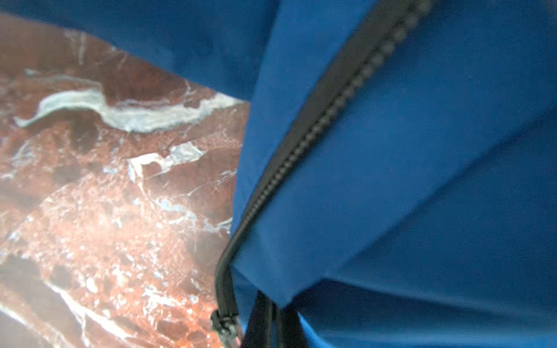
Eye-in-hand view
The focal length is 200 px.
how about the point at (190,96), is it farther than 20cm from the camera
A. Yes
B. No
B

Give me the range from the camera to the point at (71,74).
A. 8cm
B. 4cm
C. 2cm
A

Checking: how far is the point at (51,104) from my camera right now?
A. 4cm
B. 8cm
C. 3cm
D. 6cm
B

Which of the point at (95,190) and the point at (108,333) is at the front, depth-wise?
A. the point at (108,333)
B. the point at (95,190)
B

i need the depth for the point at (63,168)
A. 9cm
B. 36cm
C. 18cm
A

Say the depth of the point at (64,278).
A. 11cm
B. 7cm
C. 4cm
A

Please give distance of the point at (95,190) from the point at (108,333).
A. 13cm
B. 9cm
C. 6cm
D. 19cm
B

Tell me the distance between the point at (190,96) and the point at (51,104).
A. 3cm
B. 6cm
B

